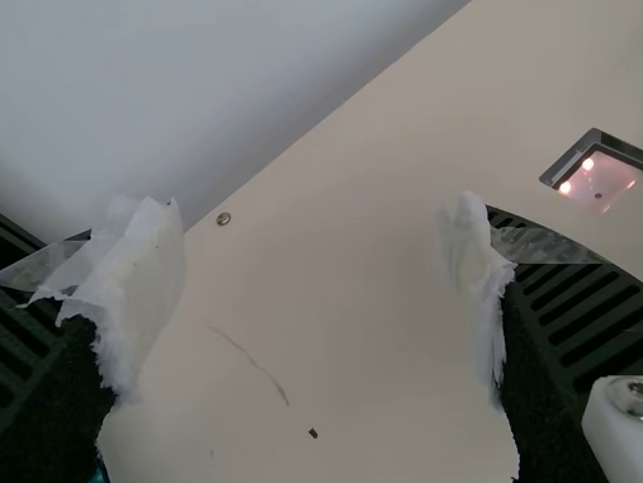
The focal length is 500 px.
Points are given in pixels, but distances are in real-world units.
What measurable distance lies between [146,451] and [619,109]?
1.363 ft

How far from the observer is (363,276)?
35.4cm

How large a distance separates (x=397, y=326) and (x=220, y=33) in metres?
0.28

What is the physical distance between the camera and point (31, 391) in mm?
79

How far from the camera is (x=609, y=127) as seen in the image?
34.6 centimetres

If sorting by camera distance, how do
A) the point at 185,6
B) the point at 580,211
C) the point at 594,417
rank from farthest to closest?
the point at 185,6 > the point at 580,211 > the point at 594,417

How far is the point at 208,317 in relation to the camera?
1.257 ft

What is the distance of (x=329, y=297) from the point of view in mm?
355

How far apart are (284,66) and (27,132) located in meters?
0.22

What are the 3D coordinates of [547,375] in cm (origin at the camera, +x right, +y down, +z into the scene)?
(3.5, 2.1, 7.5)

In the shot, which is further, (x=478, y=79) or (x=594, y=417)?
(x=478, y=79)

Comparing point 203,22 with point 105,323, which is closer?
point 105,323

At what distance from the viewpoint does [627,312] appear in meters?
0.08

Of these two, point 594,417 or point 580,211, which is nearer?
point 594,417

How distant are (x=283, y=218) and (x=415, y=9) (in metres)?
0.28

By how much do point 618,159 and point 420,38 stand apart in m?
0.24

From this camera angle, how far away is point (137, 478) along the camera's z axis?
33.8 cm

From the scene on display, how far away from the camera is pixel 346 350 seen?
0.33 m

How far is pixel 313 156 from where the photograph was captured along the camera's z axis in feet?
1.42

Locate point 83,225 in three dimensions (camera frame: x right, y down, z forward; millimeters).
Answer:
(-207, -15, 440)

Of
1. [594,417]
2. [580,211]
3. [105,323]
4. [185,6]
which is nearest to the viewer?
[594,417]

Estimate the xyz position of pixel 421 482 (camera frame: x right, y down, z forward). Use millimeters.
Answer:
(55, 132, 275)

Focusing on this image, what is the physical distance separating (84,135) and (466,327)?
12.84 inches
